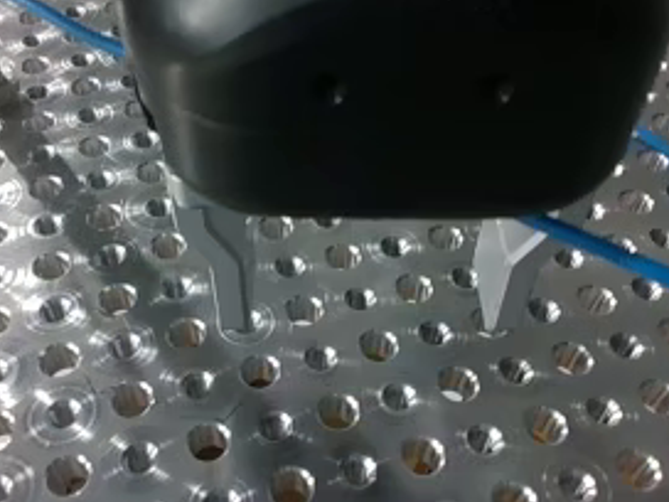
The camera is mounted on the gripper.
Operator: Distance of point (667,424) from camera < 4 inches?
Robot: no
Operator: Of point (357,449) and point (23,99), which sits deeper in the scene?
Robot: Point (23,99) is the more distant one.
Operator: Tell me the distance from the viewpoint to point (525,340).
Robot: Looks like 7.0 inches.
